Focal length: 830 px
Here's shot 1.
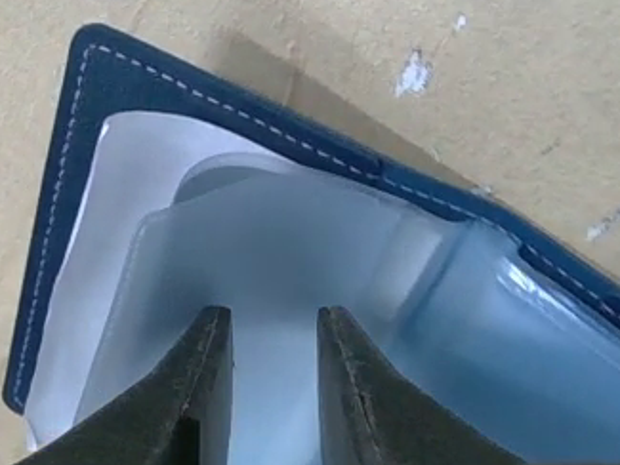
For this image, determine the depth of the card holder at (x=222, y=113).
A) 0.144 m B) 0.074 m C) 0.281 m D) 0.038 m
A
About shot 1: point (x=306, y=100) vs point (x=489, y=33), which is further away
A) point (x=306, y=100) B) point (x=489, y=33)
A
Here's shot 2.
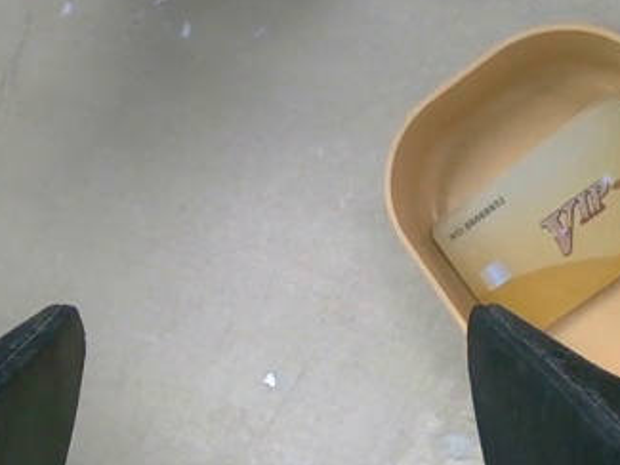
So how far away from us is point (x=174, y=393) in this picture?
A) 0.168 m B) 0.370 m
B
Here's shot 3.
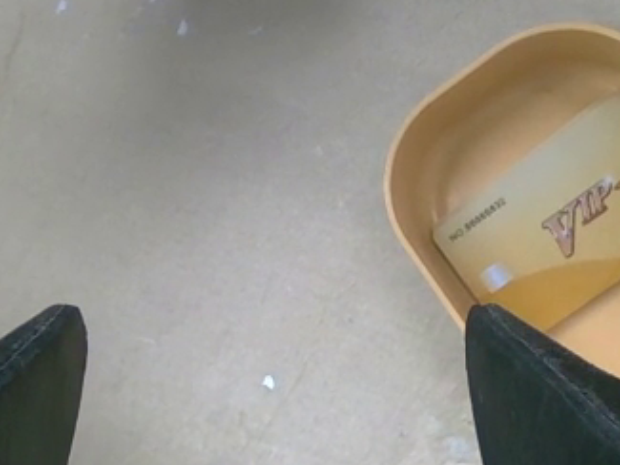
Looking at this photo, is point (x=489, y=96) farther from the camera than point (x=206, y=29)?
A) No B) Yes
A
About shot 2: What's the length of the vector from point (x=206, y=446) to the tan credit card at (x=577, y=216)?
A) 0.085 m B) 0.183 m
B
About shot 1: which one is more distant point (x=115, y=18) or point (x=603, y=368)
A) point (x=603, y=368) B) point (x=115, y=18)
B
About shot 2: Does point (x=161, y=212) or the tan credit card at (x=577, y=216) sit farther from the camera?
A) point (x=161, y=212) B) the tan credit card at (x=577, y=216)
A
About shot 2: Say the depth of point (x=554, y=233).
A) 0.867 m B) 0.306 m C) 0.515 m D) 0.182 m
B
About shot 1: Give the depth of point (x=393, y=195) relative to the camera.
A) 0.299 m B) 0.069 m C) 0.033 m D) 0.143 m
D
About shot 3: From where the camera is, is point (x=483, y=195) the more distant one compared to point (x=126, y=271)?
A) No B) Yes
A
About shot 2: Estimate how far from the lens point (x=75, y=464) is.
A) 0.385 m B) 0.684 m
A
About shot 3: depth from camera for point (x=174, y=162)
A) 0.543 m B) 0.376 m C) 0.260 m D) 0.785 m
B
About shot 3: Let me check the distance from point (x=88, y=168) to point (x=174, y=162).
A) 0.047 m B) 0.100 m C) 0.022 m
A
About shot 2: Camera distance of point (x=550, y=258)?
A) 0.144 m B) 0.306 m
B
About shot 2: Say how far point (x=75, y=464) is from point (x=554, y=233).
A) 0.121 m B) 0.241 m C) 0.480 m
B
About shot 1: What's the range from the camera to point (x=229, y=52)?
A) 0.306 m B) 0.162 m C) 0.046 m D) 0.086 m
B
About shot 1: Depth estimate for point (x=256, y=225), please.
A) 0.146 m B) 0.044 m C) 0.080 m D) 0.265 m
A
